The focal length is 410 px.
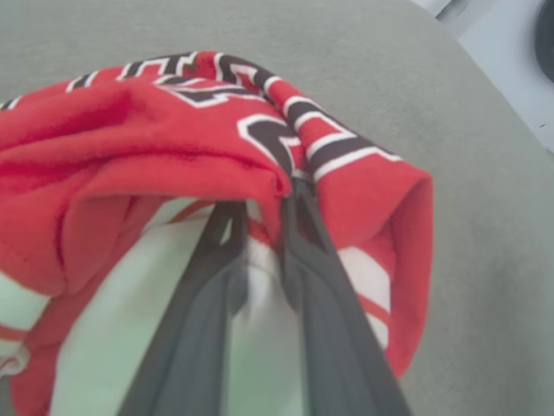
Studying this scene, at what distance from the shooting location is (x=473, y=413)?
30.3 cm

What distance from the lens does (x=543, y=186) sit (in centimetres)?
50.8

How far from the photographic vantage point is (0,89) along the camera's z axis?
23.4cm

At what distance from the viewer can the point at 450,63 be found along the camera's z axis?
540mm

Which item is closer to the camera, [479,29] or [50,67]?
[50,67]

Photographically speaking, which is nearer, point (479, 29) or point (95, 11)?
point (95, 11)

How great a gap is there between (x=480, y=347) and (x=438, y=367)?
0.056 metres

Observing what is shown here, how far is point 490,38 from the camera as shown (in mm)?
932

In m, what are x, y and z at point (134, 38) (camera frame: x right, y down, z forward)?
(-0.112, -0.133, 0.302)

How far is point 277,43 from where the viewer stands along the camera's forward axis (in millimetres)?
379

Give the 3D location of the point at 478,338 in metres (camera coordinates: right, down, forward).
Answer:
(0.163, 0.106, 0.333)

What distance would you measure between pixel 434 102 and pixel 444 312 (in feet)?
0.839

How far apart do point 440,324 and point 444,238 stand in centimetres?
7.8

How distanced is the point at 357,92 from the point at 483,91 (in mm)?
265

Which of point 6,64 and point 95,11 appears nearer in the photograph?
point 6,64

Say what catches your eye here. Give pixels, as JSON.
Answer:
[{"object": "red cloth", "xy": [100, 150]}]

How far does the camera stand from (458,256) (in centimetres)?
35.9

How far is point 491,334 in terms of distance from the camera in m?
0.344
